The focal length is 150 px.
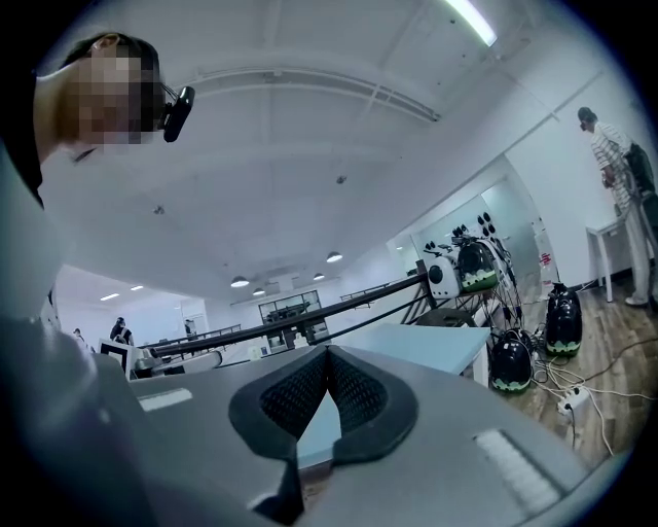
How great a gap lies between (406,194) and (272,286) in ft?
20.915

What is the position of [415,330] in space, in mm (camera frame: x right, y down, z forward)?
(543, 391, 839)

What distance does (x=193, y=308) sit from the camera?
472.5cm

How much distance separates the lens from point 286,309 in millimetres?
6893

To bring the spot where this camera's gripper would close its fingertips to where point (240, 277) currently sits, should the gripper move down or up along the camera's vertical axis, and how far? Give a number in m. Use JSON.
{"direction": "down", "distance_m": 0.254}

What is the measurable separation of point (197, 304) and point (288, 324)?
6.001 m

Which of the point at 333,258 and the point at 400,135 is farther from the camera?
the point at 333,258

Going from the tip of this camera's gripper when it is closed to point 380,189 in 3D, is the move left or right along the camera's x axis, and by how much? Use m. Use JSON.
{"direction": "right", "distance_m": 1.466}

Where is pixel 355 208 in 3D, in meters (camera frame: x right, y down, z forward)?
(0.913, -1.901, 4.830)

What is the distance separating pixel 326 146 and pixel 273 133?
0.994 meters

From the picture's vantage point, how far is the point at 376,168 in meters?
3.336

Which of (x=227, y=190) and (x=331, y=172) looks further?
(x=331, y=172)

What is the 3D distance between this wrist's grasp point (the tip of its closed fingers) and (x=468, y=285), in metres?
1.546

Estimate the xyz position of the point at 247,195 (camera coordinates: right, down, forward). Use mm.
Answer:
(-1729, -1561, 2990)

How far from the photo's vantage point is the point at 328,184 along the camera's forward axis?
3.503 meters

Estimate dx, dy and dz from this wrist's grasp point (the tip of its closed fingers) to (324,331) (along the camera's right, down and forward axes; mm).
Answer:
(-156, 3894, 8955)

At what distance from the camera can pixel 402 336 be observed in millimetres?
842

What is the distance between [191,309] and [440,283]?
23.610ft

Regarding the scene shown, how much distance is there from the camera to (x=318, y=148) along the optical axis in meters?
2.485

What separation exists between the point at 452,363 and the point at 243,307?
8.309 metres

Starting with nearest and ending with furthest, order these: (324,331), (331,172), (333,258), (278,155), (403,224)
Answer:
(278,155) → (331,172) → (403,224) → (333,258) → (324,331)

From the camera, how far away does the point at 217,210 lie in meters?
3.029

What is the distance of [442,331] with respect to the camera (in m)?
0.671

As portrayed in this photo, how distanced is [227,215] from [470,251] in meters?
4.436

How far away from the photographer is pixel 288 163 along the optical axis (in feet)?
8.525

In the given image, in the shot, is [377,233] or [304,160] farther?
[377,233]

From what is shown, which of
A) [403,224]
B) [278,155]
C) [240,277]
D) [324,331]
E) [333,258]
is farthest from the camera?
[324,331]
